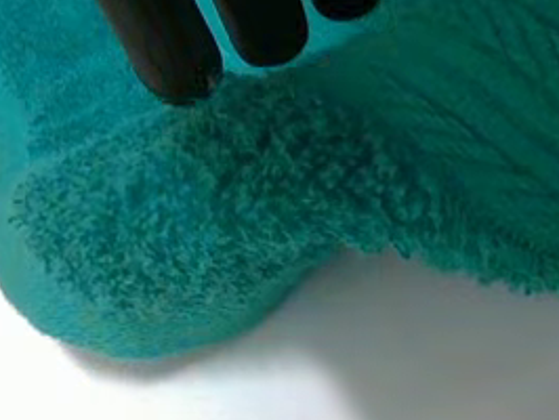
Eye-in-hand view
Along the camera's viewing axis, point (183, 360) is 171 mm out.
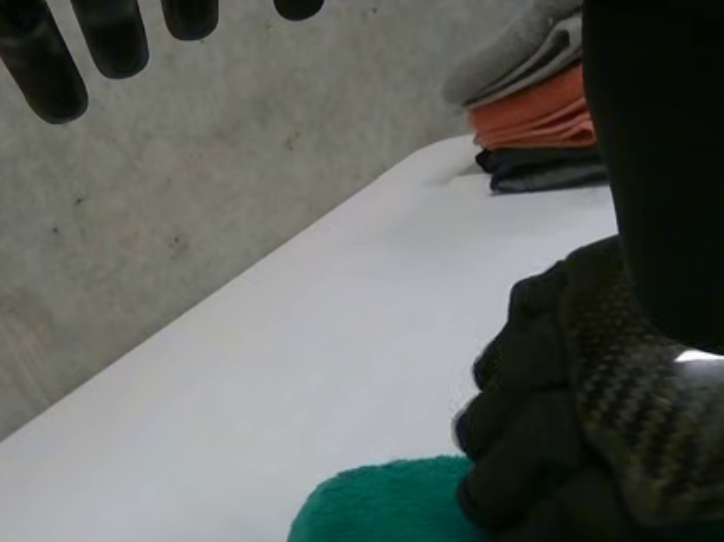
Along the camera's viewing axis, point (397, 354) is 465 mm out.
